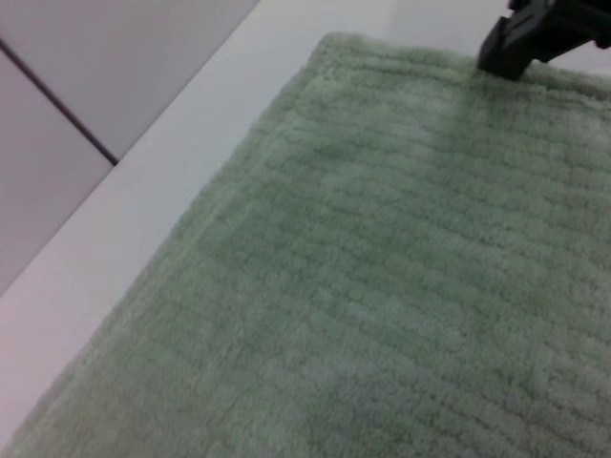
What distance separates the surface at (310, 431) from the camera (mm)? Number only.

208

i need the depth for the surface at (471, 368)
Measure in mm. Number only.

200

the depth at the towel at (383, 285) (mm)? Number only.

228

